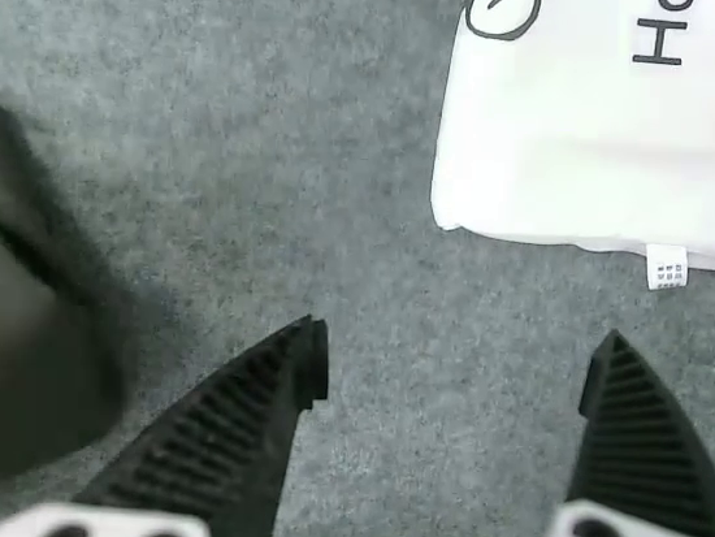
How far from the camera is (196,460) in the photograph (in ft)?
0.296

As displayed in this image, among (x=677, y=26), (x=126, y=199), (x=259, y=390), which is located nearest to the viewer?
(x=259, y=390)

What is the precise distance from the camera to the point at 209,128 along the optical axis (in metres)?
0.244

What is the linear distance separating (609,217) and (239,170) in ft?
0.488

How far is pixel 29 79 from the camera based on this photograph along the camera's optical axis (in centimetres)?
24.2

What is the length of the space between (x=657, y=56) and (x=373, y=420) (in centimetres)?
18.8

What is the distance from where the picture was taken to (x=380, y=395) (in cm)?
26.7

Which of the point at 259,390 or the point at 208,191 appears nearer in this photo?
the point at 259,390

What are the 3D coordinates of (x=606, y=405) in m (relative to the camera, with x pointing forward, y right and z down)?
(0.103, 0.043, 0.024)

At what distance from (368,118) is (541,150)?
7.0 centimetres

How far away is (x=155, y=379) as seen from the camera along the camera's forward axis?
26.7 cm

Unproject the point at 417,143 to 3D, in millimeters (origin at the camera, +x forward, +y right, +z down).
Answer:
(244, 25, -52)

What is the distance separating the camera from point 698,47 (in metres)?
0.217

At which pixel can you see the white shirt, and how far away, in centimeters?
[605, 95], 21.9 centimeters

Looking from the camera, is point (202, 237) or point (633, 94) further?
point (202, 237)

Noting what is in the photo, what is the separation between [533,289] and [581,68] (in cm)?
9.2

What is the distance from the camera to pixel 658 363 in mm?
262

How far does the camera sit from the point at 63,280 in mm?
257
